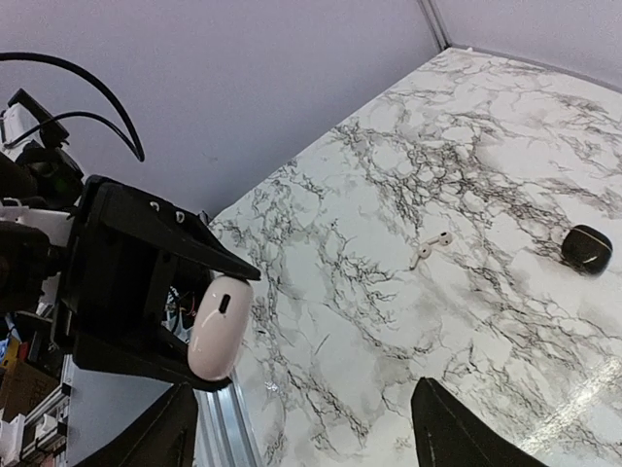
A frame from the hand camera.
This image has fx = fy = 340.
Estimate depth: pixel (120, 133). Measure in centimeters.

58.1

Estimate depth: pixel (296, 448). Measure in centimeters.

29.9

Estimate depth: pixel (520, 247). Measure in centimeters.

30.6

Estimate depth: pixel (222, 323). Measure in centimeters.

12.4

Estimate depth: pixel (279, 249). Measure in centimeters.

52.1

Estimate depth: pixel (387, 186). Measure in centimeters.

48.0

